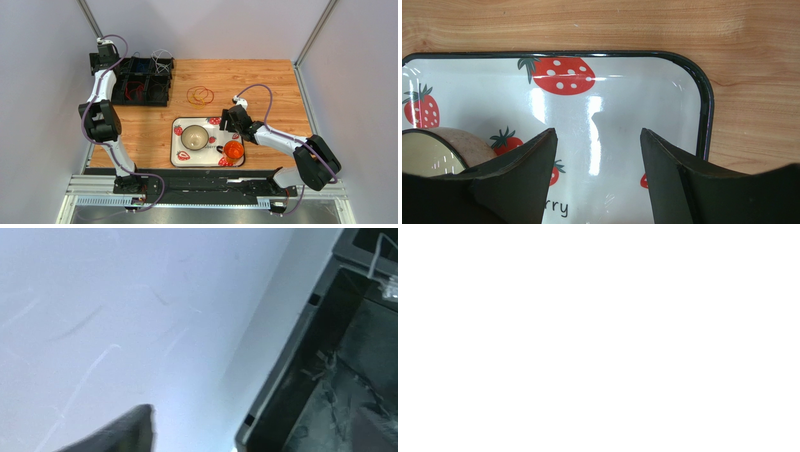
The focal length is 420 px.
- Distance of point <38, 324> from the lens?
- I'd estimate 19.6 cm.
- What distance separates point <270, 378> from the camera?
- Somewhere near 26.9 cm.
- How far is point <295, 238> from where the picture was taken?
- It's about 33.1 cm away.
